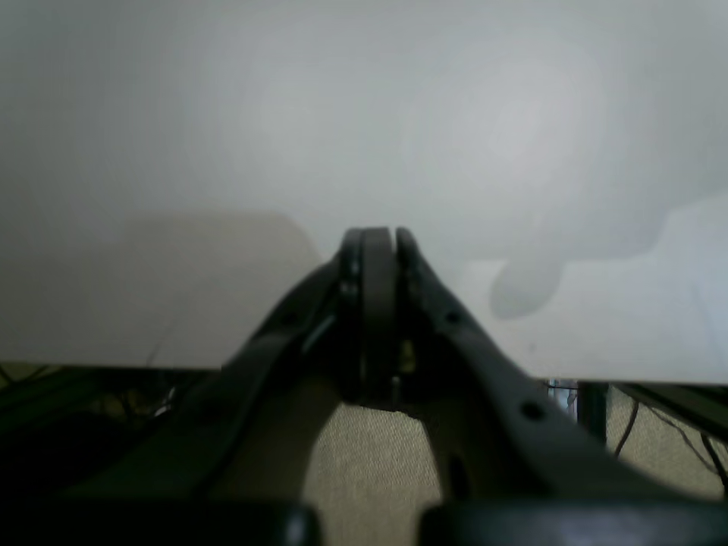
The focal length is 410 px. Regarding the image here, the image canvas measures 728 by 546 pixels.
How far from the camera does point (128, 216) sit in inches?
5.57

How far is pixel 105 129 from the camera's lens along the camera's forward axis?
0.141 m

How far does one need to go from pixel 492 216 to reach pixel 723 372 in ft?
0.293

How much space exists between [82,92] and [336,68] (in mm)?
86

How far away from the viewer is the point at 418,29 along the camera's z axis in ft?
0.435

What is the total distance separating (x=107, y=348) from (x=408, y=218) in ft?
0.366

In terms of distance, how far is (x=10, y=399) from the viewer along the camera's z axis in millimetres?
523

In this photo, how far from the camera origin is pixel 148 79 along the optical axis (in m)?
0.140

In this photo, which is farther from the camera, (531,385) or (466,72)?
(466,72)

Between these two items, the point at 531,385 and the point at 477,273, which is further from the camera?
the point at 477,273

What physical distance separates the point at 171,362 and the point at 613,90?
170 millimetres

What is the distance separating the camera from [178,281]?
141mm

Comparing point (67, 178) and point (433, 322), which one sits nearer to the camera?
point (433, 322)

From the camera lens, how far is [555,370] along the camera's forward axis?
5.16 inches

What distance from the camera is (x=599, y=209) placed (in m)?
0.130

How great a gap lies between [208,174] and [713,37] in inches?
6.64

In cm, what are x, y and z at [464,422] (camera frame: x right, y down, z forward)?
(1.8, 2.7, 7.3)

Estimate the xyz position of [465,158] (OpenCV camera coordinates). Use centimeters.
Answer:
(3.3, -3.7, 13.3)

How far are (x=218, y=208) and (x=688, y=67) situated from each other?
0.519 feet

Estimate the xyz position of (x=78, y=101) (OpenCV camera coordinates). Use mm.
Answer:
(-96, -58, 141)

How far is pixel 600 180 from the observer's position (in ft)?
0.425
